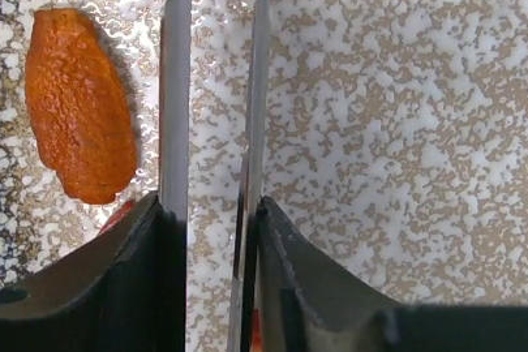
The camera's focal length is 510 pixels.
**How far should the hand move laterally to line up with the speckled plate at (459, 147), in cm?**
It comes to 8.8 cm right.

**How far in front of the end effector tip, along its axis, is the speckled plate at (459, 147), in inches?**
Roughly 1.5 in ahead of the tips.

